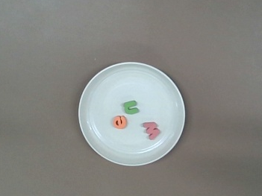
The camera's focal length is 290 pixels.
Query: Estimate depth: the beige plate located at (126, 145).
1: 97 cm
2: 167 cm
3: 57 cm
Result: 3
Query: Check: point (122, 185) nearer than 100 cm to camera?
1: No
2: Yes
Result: 2
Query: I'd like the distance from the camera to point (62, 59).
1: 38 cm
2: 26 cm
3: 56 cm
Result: 3
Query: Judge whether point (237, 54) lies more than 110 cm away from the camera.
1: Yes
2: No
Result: 2
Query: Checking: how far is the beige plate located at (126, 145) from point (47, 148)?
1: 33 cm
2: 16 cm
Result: 2
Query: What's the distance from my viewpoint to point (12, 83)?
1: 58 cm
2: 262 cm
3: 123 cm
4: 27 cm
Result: 1
